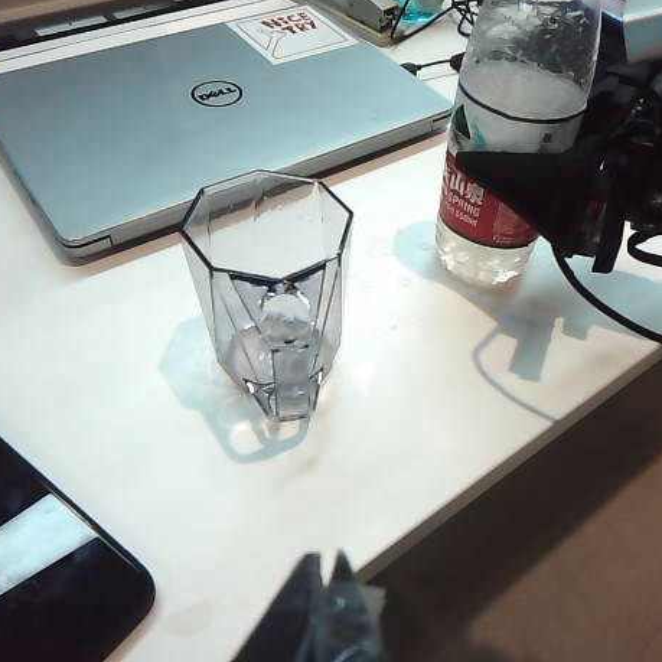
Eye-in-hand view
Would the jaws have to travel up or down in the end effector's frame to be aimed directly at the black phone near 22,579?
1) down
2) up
1
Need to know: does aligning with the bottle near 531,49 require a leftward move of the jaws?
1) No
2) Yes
1
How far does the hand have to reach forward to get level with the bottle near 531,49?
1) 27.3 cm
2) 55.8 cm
1
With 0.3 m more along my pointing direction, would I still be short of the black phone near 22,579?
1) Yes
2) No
2
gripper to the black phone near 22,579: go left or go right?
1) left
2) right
1
